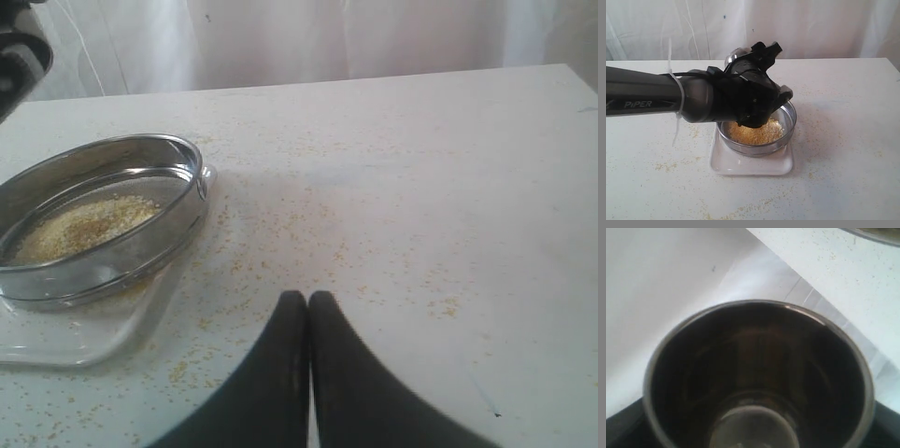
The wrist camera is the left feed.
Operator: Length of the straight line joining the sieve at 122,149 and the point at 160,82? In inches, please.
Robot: 13.5in
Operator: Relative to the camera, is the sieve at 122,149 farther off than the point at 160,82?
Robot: No
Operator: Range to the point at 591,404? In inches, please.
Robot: 9.9in
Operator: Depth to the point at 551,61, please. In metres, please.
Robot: 0.689m
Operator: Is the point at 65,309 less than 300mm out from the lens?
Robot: No
